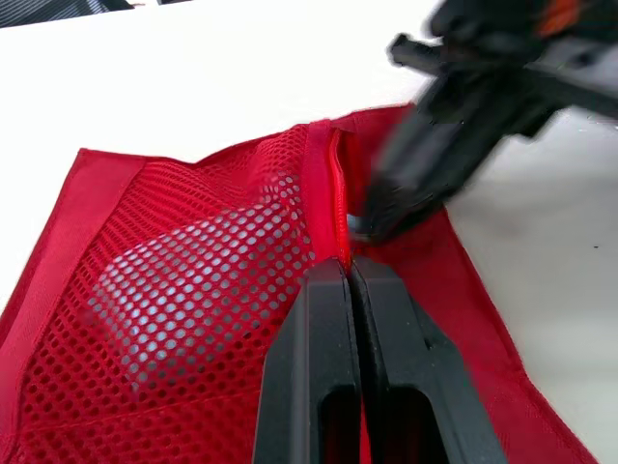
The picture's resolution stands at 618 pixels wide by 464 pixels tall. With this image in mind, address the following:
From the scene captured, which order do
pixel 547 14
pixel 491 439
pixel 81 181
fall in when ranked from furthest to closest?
pixel 81 181, pixel 547 14, pixel 491 439

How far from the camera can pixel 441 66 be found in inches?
5.44

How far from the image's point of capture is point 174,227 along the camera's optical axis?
6.23 inches

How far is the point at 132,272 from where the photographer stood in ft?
0.439

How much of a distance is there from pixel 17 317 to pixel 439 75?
0.605ft

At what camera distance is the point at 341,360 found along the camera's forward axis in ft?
0.197

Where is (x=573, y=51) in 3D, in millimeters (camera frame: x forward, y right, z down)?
(109, 76, -53)

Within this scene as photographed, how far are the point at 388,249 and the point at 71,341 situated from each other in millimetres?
120

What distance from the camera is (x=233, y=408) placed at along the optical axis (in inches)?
4.12

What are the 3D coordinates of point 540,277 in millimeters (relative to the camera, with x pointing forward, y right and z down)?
(140, 86, 17)

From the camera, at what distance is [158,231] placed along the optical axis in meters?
0.158

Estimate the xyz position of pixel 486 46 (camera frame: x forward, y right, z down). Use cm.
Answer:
(11.9, 5.6, -5.9)

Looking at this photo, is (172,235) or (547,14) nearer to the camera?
(547,14)

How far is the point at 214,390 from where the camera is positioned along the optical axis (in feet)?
0.356

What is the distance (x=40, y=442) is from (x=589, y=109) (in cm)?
18.4

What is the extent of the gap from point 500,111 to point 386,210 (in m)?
0.052

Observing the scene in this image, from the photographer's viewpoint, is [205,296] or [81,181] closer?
[205,296]

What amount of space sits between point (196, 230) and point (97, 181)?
3.73 inches

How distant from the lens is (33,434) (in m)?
0.109

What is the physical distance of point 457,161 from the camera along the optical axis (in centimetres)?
13.7

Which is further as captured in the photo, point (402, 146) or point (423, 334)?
point (402, 146)

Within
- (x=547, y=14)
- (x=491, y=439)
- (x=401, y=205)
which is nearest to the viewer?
(x=491, y=439)

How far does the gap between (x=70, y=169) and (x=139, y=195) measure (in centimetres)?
6.2
